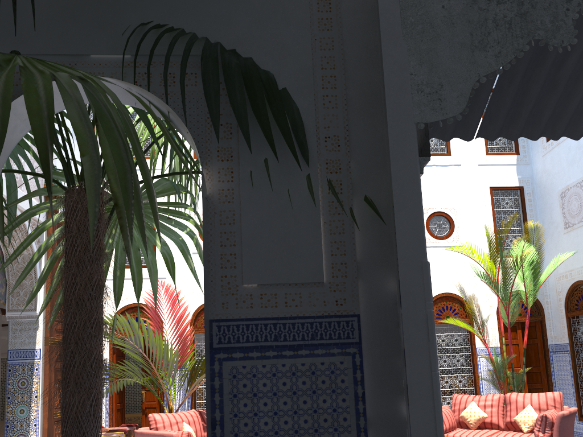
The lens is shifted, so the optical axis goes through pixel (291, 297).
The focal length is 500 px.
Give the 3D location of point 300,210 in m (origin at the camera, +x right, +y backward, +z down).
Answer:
(0.03, -1.61, -0.28)

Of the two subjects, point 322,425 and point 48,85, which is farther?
point 322,425

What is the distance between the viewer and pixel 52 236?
104 inches

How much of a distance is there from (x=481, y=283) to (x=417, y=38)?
5.51 meters

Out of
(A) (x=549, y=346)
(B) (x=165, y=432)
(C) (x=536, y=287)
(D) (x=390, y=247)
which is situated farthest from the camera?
(A) (x=549, y=346)

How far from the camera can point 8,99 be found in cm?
108

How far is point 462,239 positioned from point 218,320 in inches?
221

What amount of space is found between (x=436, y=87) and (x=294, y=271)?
67 centimetres

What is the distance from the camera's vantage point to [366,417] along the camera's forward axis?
1534 millimetres

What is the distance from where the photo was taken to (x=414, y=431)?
49.4 inches

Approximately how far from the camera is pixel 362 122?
1690mm

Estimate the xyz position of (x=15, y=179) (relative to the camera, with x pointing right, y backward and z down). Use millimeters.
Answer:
(-1402, -2529, -597)

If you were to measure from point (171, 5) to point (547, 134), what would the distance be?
1.90m

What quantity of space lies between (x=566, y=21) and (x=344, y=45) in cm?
68

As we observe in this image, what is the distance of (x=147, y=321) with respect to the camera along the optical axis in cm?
470

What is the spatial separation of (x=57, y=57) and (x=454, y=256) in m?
5.66

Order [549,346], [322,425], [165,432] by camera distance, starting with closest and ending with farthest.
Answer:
[322,425]
[165,432]
[549,346]

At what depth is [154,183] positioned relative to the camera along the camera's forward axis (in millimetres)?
2577

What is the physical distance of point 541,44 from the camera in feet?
4.74

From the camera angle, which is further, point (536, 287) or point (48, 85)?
point (536, 287)

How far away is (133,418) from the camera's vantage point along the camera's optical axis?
7.47 meters

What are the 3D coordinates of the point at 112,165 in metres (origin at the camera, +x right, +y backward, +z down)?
(-0.47, -1.32, -0.35)

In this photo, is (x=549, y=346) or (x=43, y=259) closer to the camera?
(x=43, y=259)
